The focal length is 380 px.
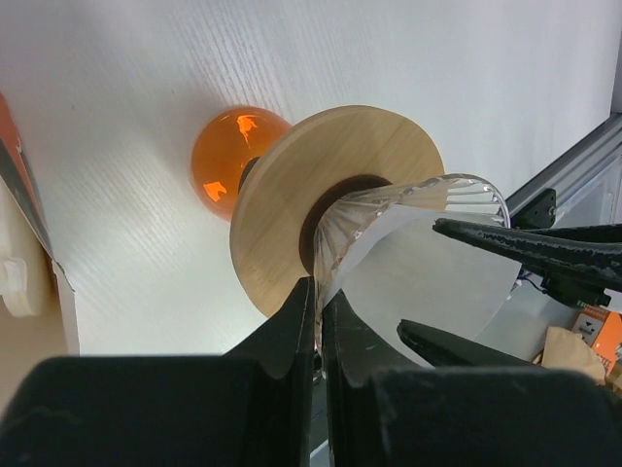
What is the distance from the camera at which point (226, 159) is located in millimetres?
284

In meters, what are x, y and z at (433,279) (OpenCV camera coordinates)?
(0.054, 0.021, 0.172)

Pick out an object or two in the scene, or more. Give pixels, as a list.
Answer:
- dripper (408, 196)

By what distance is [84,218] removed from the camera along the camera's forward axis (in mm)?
253

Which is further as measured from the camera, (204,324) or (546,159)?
(546,159)

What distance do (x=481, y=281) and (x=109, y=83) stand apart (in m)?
0.239

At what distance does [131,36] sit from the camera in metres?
0.229

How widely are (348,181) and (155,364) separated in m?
0.151

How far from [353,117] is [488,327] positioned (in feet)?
1.861

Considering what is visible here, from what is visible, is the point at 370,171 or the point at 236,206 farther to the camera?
the point at 370,171

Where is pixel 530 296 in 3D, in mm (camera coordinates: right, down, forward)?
(377, 109, 664)

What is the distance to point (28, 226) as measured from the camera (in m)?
0.147

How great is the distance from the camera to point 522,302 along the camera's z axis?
656 millimetres

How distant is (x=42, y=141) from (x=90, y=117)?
0.031 meters

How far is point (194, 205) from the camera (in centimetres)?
29.0

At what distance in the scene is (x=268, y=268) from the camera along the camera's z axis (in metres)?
0.171

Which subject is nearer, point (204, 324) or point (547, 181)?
point (204, 324)

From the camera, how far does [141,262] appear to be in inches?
11.19
